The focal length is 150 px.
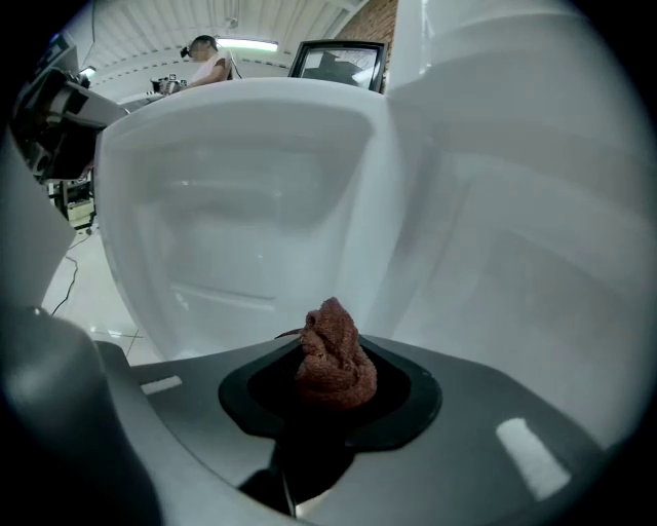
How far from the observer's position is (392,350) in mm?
70

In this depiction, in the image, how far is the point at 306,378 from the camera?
67mm

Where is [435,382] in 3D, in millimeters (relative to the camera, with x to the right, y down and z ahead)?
(39, 47, 42)

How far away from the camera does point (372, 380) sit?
0.064m

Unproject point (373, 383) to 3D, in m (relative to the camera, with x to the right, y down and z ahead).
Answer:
(0.021, 0.063, 0.063)

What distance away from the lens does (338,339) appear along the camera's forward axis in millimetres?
79

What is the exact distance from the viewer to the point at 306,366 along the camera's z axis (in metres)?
0.070

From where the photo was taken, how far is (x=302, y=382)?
67mm

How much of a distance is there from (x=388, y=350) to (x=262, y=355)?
6.4cm

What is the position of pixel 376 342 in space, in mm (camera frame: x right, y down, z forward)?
(26, 49, 81)

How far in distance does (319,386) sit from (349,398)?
1.5cm

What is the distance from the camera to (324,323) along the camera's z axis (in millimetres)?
90

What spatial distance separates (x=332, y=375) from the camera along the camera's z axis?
0.210 ft

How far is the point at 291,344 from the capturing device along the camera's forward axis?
7.9 cm
